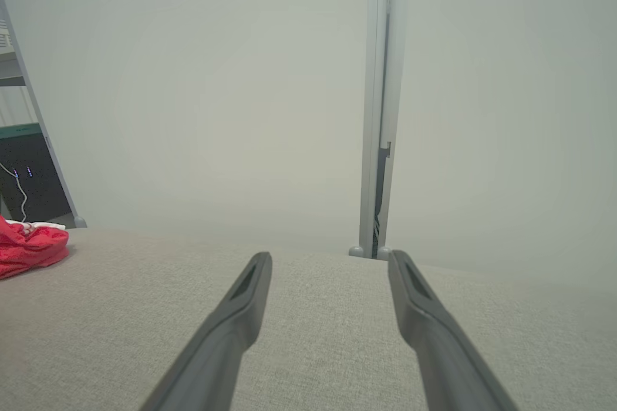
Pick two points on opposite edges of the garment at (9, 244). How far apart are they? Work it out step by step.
Physical size ≈ 7.6 cm
Endpoints: (9, 222), (9, 276)
Size in pixels = 276 − 222 = 54 px
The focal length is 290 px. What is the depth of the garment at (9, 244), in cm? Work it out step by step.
Distance = focal length × physical size ÷ size in pixels = 290 × 7.6 ÷ 54 = 40.8 cm
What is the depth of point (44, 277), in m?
0.384
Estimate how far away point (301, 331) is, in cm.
29.3
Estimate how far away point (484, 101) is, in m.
0.566
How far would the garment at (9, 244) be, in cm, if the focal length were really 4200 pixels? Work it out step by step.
Distance = focal length × physical size ÷ size in pixels = 4200 × 7.6 ÷ 54 = 591.1 cm
